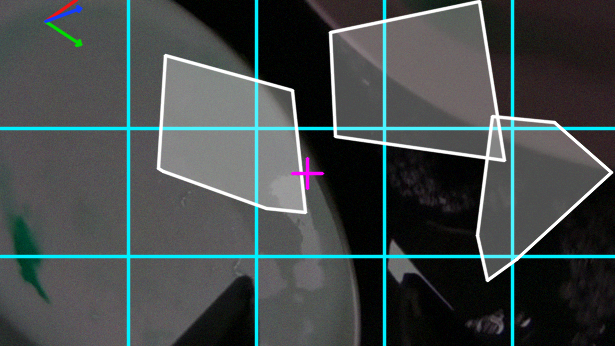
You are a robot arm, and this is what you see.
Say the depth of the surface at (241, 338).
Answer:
81 mm
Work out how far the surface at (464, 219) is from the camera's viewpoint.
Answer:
112 mm
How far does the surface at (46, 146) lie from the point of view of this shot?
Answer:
152 mm
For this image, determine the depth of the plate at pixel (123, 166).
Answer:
143 mm
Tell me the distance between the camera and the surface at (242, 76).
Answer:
116 mm
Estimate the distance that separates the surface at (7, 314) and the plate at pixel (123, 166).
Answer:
108 mm
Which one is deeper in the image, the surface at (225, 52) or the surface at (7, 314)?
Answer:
the surface at (7, 314)
